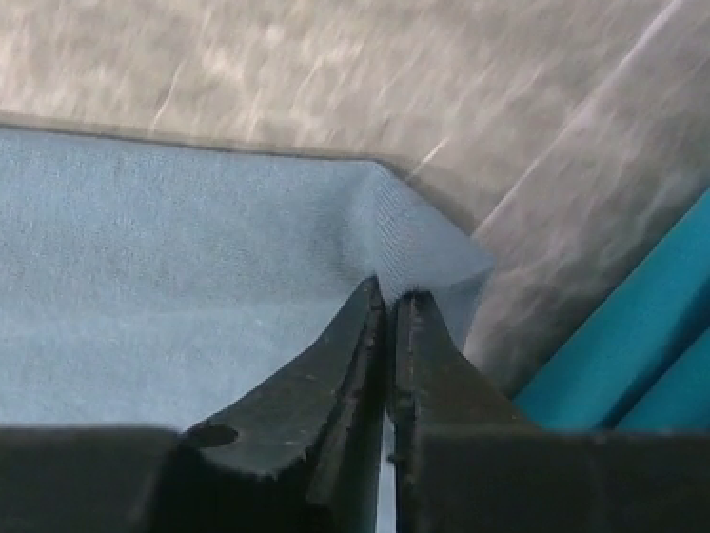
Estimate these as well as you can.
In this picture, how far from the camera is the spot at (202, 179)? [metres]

~0.140 m.

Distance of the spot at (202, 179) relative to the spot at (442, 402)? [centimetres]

~7.3 cm.

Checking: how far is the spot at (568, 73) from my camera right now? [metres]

~0.136 m.

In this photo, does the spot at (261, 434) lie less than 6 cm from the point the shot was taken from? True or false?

False.

